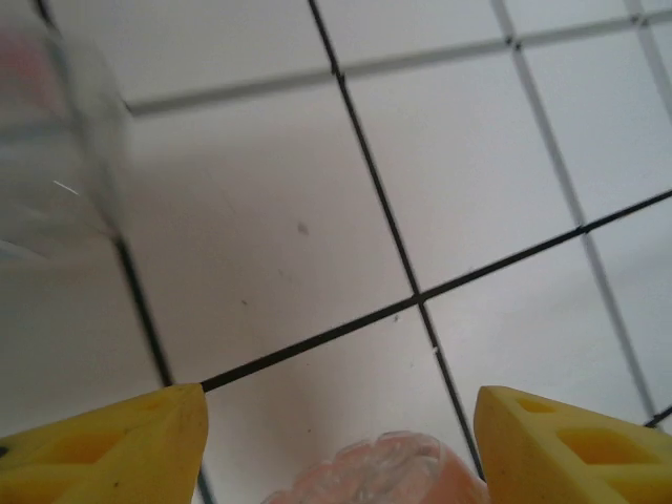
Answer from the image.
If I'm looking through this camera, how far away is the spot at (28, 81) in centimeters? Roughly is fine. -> 14
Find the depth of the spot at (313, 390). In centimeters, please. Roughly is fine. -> 15
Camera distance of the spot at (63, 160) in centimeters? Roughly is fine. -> 14
